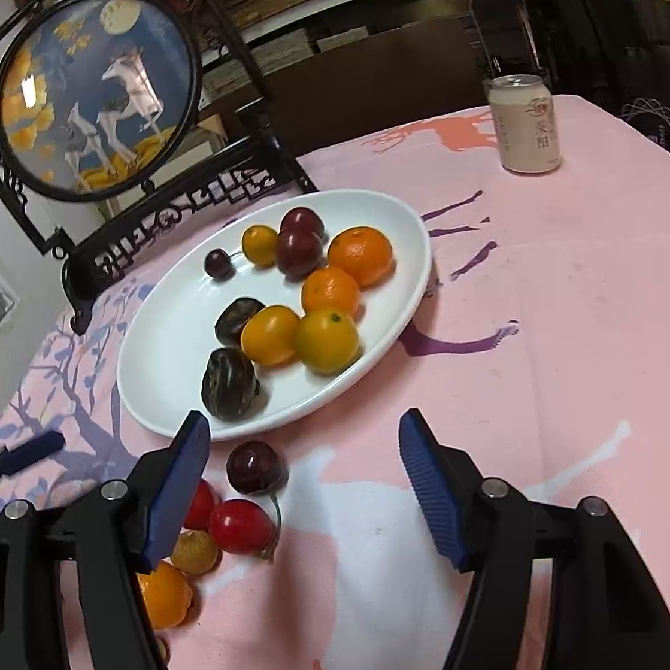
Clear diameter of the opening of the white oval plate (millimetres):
247
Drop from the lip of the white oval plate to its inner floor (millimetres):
30
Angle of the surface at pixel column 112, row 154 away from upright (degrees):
2
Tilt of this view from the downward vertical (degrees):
48
